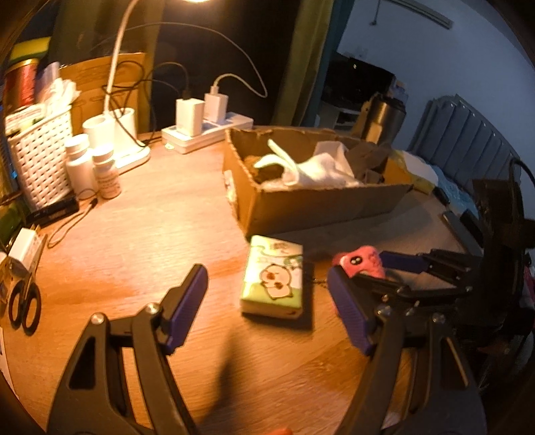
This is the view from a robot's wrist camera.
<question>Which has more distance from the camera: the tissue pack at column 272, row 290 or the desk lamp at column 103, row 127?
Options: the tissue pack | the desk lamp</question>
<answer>the desk lamp</answer>
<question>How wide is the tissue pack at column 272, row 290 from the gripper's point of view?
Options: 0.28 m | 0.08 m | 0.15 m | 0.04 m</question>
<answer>0.04 m</answer>
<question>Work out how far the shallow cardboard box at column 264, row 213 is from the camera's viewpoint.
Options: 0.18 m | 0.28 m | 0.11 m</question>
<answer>0.18 m</answer>
